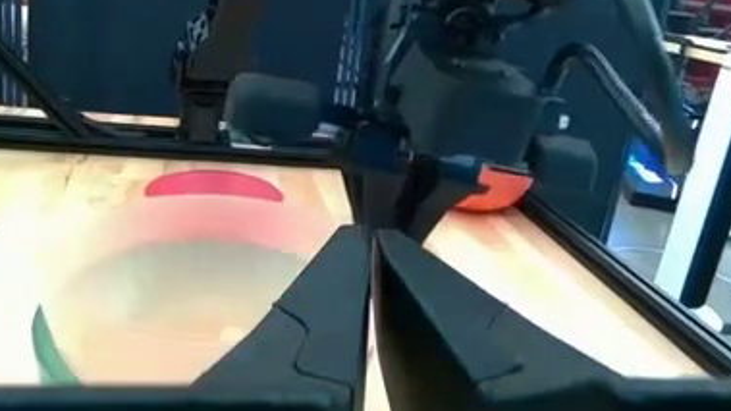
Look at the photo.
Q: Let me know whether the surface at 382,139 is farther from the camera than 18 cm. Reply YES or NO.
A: YES.
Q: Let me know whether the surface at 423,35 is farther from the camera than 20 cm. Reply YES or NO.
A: YES.
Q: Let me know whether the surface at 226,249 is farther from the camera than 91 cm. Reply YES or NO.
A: NO.
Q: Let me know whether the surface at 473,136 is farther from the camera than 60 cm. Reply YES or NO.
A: NO.
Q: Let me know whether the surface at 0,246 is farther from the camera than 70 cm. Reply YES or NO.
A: NO.
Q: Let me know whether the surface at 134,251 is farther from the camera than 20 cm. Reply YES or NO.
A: YES.
